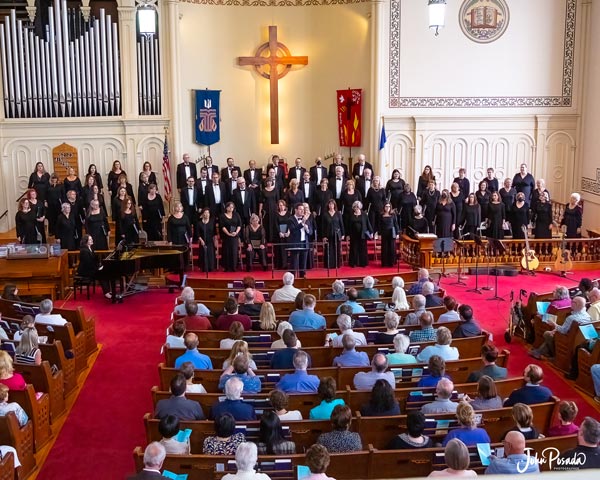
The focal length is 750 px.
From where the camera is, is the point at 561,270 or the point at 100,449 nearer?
the point at 100,449

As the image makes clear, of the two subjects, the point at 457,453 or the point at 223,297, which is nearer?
the point at 457,453

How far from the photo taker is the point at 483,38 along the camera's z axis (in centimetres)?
1647

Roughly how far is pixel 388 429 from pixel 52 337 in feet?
15.1

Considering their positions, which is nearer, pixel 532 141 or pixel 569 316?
pixel 569 316

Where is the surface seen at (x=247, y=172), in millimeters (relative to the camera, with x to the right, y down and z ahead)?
(-1081, -1389, 15438)

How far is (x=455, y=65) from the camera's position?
16484 millimetres

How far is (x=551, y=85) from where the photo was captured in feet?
54.2

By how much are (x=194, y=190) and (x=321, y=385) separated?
30.5 ft

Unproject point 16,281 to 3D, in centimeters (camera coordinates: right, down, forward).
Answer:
(-442, 65, 1170)

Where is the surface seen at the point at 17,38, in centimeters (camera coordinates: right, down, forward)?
(-579, -413, 1536)

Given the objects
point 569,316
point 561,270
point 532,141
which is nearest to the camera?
point 569,316

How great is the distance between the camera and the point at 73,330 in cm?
897

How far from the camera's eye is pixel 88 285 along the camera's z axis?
12117 mm

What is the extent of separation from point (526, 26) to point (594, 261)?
5.70 m

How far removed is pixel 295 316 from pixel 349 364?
56.0 inches

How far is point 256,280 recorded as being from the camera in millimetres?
11648

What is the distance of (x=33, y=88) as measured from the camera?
51.4 feet

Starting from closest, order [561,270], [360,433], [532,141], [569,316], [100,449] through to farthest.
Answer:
[360,433] < [100,449] < [569,316] < [561,270] < [532,141]

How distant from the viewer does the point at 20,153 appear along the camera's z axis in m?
16.0

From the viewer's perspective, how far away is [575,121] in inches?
655

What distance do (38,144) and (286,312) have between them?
29.8ft

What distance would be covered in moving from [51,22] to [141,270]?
647 centimetres
